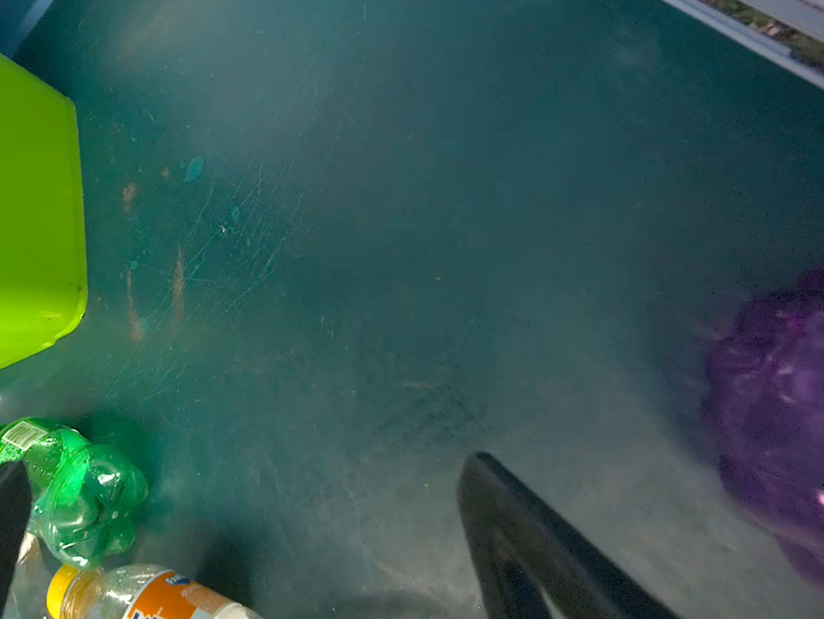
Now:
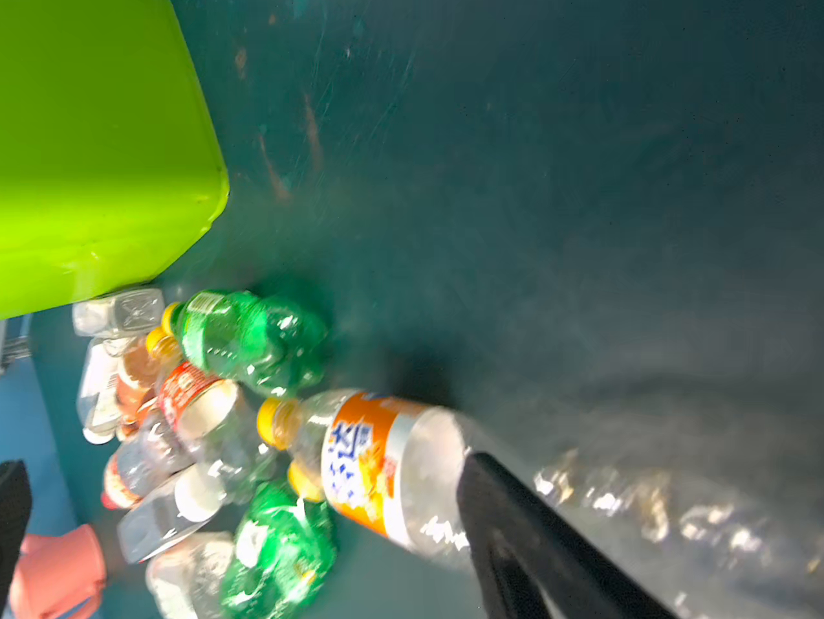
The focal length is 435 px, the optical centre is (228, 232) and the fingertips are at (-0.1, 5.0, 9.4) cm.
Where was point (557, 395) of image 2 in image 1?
[335, 601]
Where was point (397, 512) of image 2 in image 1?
out of view
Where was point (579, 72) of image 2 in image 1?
[385, 320]
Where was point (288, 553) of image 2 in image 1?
out of view
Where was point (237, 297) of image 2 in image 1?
[63, 436]
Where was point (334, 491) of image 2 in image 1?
out of view
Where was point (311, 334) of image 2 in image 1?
[131, 495]
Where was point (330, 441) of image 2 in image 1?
out of view
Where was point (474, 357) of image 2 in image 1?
[276, 548]
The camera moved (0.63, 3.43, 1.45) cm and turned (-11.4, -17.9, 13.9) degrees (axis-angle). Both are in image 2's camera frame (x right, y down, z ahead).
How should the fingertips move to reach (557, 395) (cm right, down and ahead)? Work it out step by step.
Match in image 1: (335, 601)
Lens distortion: small, but non-square pixels can throw off triangulation
Depth ≈ 19.8 cm
Right of the camera ≈ 15.0 cm
Down from the camera ≈ 7.0 cm
Offset = (right, down, depth) - fingertips = (15.0, 7.0, 19.8) - (-0.1, 5.0, 9.4) = (15.1, 2.0, 10.4) cm
Between the fingers? no
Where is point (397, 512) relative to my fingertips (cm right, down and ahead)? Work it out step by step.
Match in image 1: out of view, so can't triangulate
Depth ≈ 19.8 cm
Right of the camera ≈ 7.7 cm
Down from the camera ≈ 12.0 cm
Offset = (right, down, depth) - fingertips = (7.7, 12.0, 19.8) - (-0.1, 5.0, 9.4) = (7.8, 7.0, 10.4) cm
Between the fingers? no
